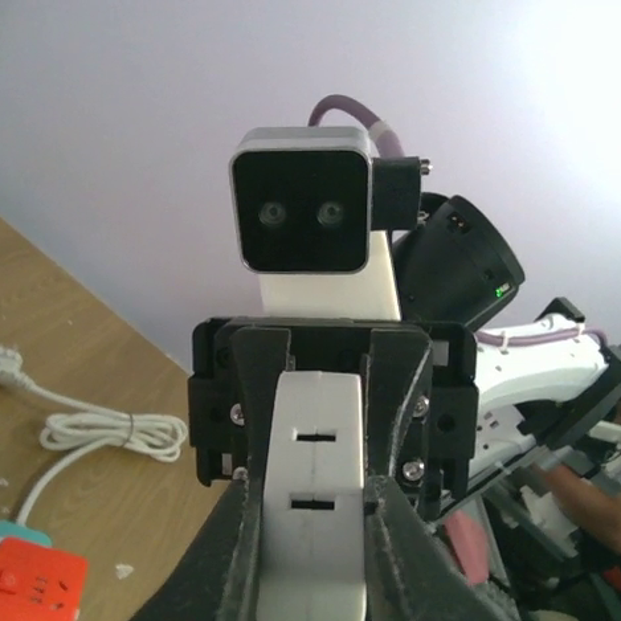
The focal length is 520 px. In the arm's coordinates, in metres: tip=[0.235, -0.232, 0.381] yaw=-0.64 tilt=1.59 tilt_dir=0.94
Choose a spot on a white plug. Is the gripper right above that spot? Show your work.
White plug: pixel (313, 437)
Going straight down, the gripper lands at: (314, 509)
Offset right in the picture ≈ -0.009 m
Offset up in the picture ≈ 0.004 m
Picture right, in the arm's axes = (cos(yaw), sin(yaw)) = (cos(-0.64), sin(-0.64)) = (0.802, -0.597)
Picture up, in the arm's axes = (-sin(yaw), cos(yaw)) = (0.597, 0.802)
Move = offset right · picture right + offset up · picture up = -0.009 · (0.802, -0.597) + 0.004 · (0.597, 0.802) = (-0.005, 0.009) m
Goal = tip + move = (0.235, -0.232) + (-0.005, 0.009) = (0.230, -0.223) m
Distance to move = √((-0.005)² + 0.009²) = 0.010 m
Lined up (within 0.02 m)? 0.010 < 0.02, so yes
